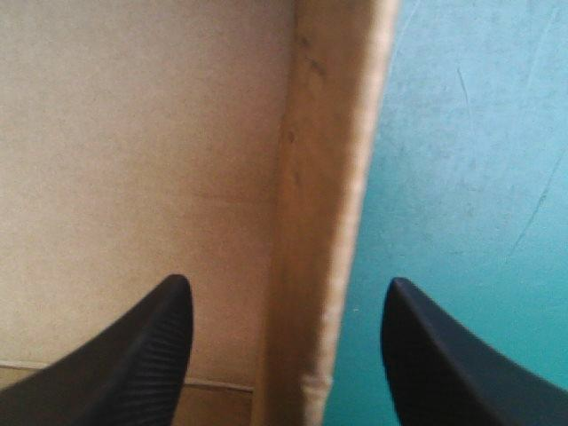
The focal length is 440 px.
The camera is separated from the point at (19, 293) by 17.5cm.
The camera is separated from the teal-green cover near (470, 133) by 15.8cm.
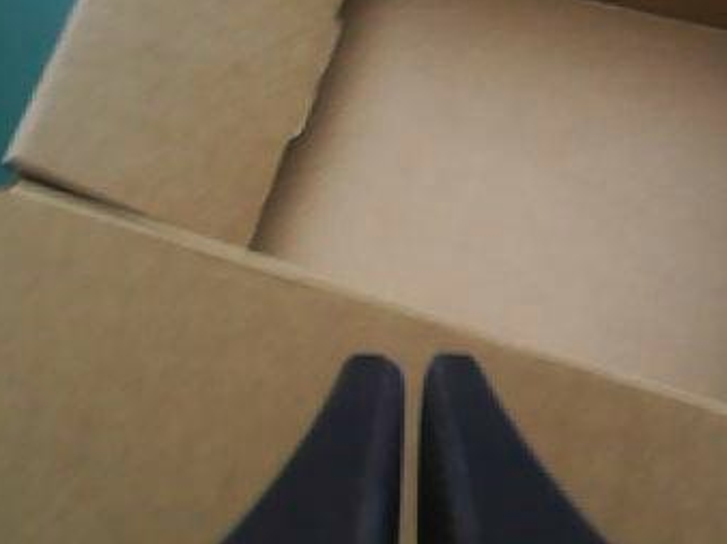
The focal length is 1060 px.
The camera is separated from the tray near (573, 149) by 46.4cm.
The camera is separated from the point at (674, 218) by 45.0cm.
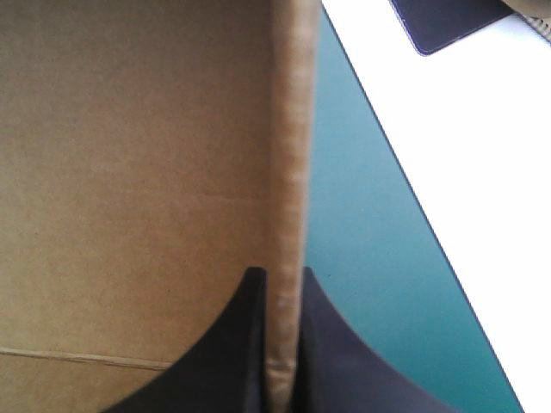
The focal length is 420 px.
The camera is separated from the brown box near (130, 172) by 16.5cm.
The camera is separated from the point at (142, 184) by 16.6cm.
